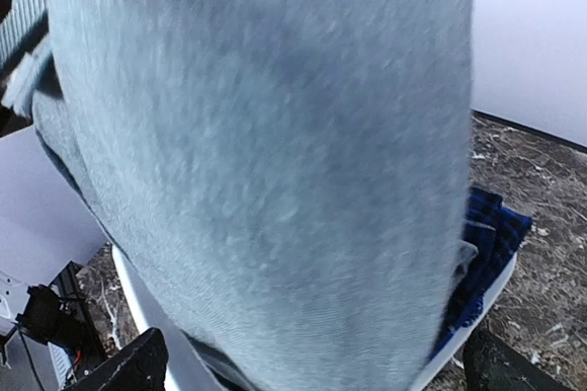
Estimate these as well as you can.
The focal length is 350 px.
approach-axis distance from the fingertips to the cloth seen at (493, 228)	98 mm.
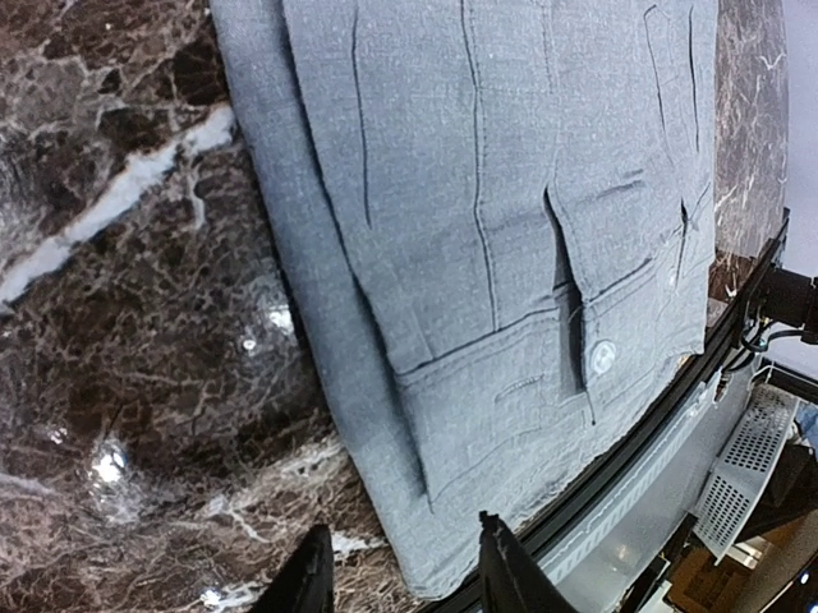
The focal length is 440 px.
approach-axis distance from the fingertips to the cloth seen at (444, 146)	47 mm.
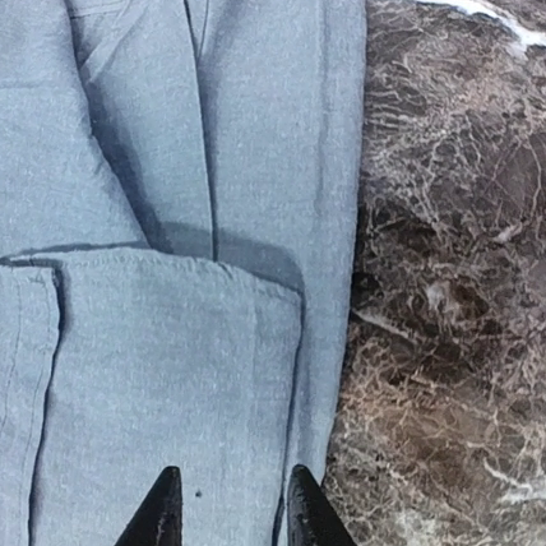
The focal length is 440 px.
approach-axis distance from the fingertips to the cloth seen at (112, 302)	83 mm.
